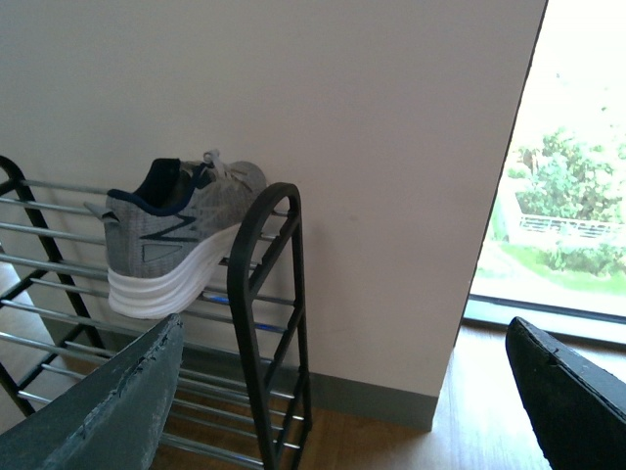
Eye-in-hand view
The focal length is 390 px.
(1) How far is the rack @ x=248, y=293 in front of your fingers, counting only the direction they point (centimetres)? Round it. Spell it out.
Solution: Twenty-one centimetres.
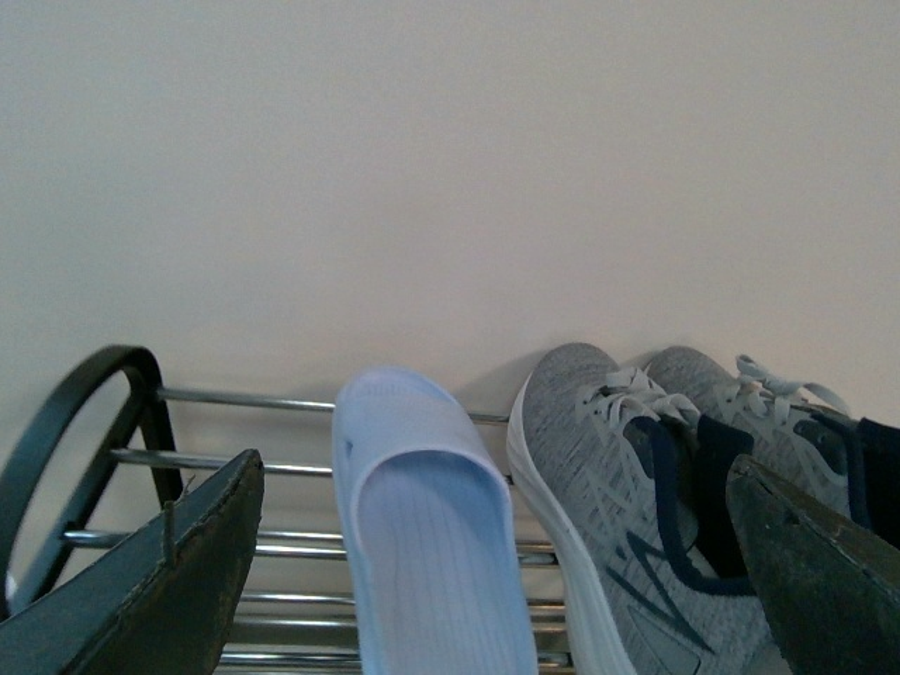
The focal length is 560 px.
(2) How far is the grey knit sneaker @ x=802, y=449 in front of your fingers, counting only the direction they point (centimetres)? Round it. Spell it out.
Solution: Fifteen centimetres.
